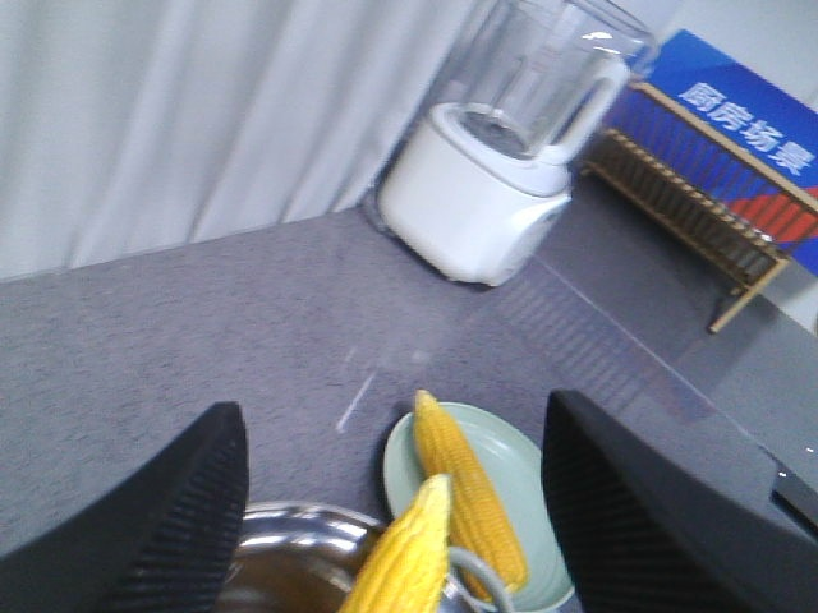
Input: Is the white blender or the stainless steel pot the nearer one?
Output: the stainless steel pot
